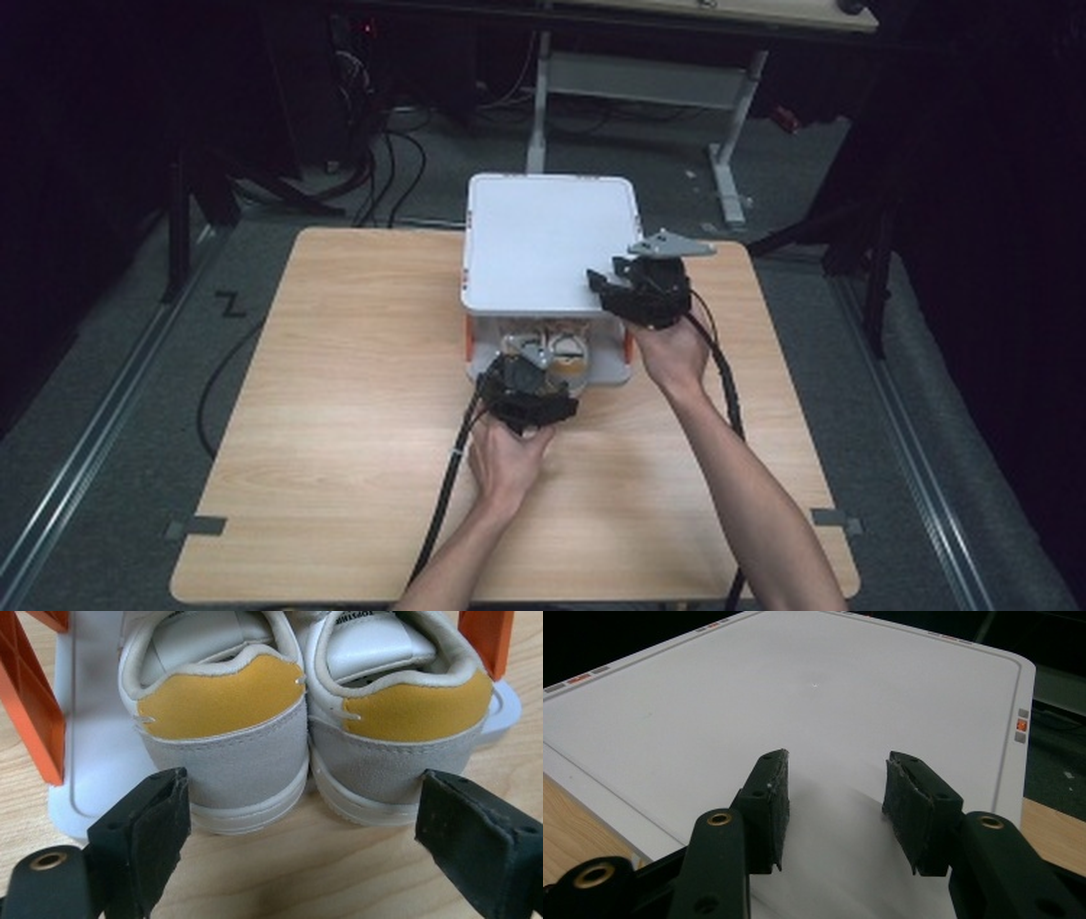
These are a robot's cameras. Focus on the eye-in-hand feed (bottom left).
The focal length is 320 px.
Could you check which is nearer to the camera, pixel [387, 812] or pixel [90, 704]? Answer: Pixel [387, 812].
Pixel [196, 640] further away than pixel [56, 730]? Answer: No.
Range to the white base plate seen at [103, 762], in centimetres? Answer: 15.2 centimeters.
Where along the depth axis is pixel [371, 722], counting from the camera, in centimetres? Answer: 9.4 centimeters.
Which is closer to the camera if you compare pixel [134, 656] and pixel [507, 611]? Answer: Pixel [134, 656].
How far are pixel [387, 812] and the white base plate seen at [103, 762] from each other, in centimetres? Answer: 13.0 centimeters.
What is the Euclidean distance between pixel [507, 611] and pixel [371, 722], in centimetres? Answer: 13.2 centimeters.
